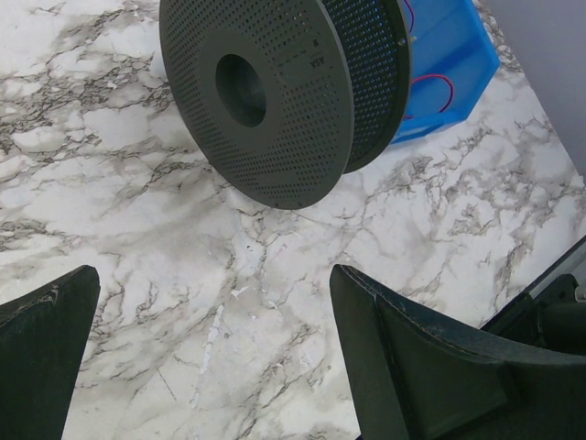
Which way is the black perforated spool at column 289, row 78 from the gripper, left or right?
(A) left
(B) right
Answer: (B) right
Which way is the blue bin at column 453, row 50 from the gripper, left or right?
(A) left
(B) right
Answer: (B) right
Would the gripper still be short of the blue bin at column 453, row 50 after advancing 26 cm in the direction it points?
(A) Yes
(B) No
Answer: (A) Yes
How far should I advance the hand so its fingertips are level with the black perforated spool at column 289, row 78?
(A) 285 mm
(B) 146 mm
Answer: (B) 146 mm
